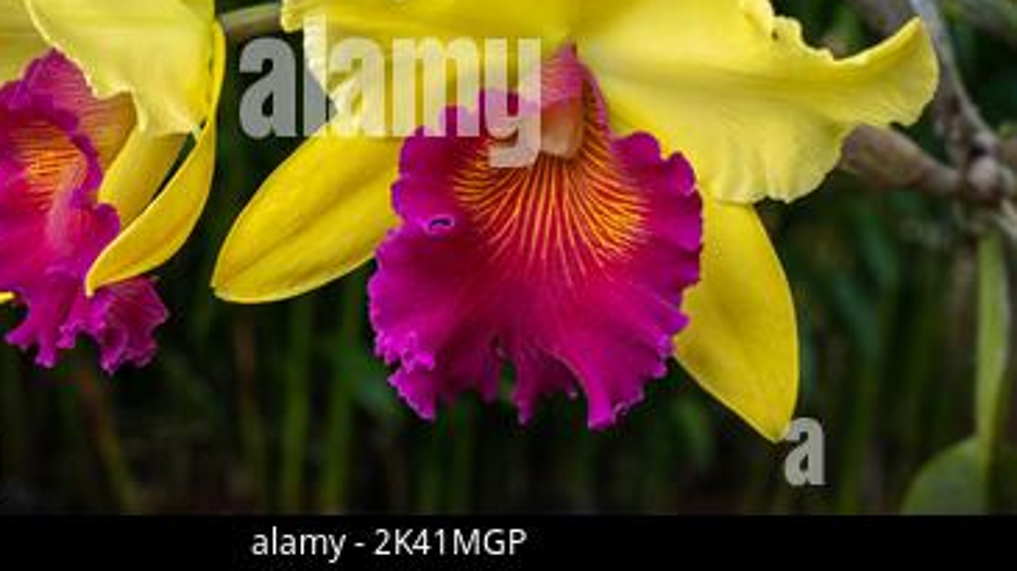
Depth estimate for the yellow petal at column 742, row 71, please. In m, please.

0.556m

What distance separates the yellow petal at column 742, row 71 from the frilly pink lip at column 536, row 260? In m, please.

0.063m

In this picture, how far from the camera is the frilly pink lip at column 536, row 260? In m, please.

0.573m

I'd like the distance from the camera to the pair of orchid blooms. In m, please.

0.559m

How far does the camera sit from the surface at column 502, row 146? In m, please.

0.579m

How far is the surface at column 586, row 182 from where the picture was taken? In m, please.

0.587m

the depth at the surface at column 890, row 162? In m, please.

0.654m

